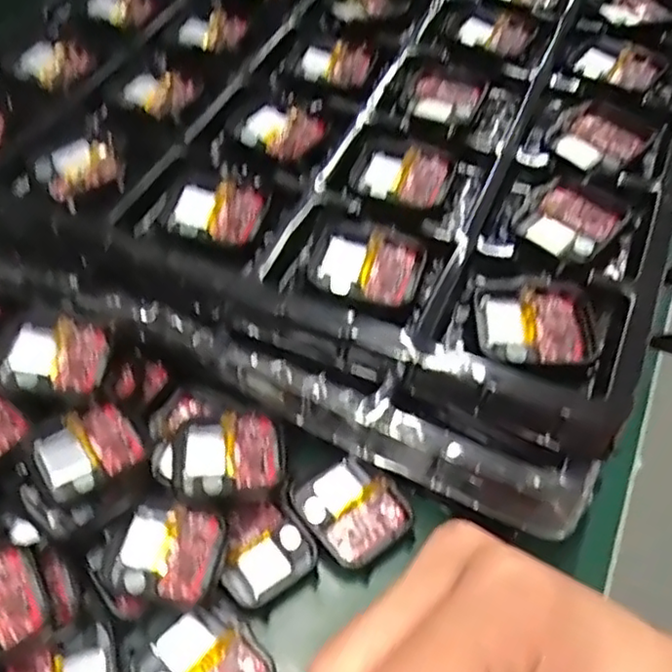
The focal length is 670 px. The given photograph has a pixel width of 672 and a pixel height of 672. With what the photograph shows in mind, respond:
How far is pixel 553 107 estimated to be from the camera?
13.36 inches

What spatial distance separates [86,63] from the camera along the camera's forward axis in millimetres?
343

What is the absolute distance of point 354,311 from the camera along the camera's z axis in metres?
0.245

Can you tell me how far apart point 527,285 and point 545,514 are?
85 millimetres

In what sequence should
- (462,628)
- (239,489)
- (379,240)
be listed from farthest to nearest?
(379,240), (239,489), (462,628)

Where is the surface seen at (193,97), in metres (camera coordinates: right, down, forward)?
(-0.069, -0.114, 0.328)

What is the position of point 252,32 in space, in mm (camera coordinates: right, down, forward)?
(-45, -158, 362)

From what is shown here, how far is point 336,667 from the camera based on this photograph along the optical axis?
0.177 m

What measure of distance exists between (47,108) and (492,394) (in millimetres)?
245

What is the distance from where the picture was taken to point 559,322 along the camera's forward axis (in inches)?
10.06

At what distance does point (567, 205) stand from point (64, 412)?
0.219m

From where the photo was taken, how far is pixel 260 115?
0.319 metres

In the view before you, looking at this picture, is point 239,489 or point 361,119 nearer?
point 239,489

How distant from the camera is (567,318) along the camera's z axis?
0.257 metres

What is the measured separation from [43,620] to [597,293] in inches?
9.02

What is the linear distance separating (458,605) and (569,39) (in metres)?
0.319

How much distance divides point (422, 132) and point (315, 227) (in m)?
0.077

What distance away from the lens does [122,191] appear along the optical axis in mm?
281

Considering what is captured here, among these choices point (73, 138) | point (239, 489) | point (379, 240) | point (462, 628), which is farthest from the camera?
point (73, 138)

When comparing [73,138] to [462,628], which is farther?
[73,138]

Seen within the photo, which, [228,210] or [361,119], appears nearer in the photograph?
[228,210]

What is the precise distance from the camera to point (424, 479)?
0.759 ft

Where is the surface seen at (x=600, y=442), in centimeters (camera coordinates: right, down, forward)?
(8.5, 3.5, 22.4)
